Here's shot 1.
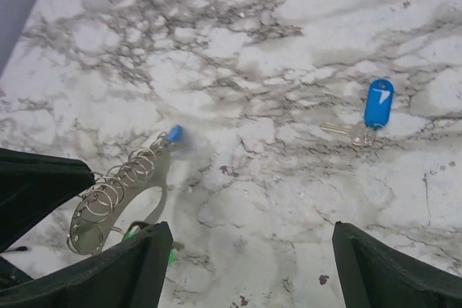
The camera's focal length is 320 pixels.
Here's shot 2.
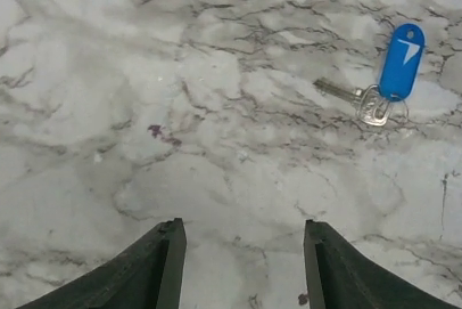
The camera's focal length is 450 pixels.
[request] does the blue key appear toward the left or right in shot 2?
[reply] Right
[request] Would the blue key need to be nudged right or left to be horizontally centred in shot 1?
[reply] Left
